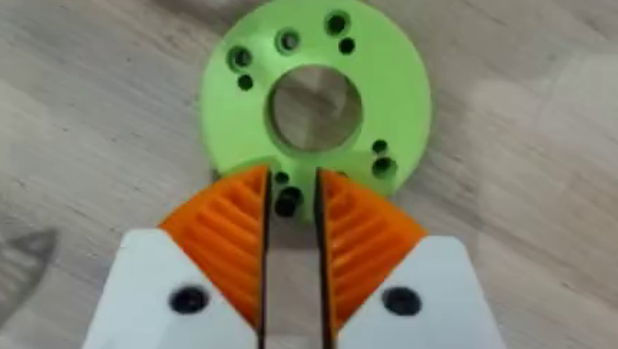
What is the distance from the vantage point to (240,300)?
14.4 centimetres

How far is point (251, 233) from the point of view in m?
0.166

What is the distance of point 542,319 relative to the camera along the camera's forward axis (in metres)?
0.243

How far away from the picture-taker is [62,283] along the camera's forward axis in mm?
238

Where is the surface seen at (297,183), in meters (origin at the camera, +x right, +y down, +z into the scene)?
(-0.005, 0.003, 0.204)

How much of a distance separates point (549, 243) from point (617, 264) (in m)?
0.032

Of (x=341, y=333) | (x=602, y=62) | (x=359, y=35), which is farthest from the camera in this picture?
(x=602, y=62)

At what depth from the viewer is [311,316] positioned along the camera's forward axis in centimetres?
24.4

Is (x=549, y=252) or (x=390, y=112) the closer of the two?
(x=390, y=112)

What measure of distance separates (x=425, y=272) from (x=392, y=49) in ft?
0.282

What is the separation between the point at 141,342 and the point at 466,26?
166mm

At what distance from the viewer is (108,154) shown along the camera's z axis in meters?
0.223

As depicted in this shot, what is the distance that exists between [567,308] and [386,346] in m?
0.153

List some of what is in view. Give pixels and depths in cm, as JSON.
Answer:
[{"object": "vegetable", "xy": [317, 92], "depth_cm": 21.5}]

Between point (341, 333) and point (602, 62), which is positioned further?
point (602, 62)

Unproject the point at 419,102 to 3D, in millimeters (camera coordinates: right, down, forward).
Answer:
(42, -27, 201)

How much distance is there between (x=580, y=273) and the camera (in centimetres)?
23.7

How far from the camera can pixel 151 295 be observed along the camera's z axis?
0.138 metres
